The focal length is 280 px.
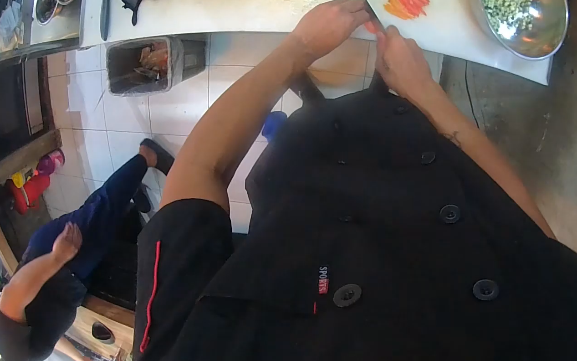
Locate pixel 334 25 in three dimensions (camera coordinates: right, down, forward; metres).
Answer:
(0.065, -0.239, 0.384)

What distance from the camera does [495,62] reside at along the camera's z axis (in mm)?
451

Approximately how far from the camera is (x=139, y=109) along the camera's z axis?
1474 mm

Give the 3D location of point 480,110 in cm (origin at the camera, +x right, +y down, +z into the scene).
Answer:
(72.0, -26.3, 85.5)

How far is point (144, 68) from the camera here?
1141mm

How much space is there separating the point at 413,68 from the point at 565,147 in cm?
51.0

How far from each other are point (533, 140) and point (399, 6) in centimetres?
56.7

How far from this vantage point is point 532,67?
427 mm

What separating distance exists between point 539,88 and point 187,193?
0.900m

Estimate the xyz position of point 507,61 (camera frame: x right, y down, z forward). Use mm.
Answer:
(483, -268, 443)

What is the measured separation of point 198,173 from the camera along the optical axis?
1.009ft

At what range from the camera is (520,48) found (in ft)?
1.376

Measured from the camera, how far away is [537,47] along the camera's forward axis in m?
0.401

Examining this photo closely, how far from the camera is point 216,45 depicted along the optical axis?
129.4 cm

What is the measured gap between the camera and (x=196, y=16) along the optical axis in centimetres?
48.8
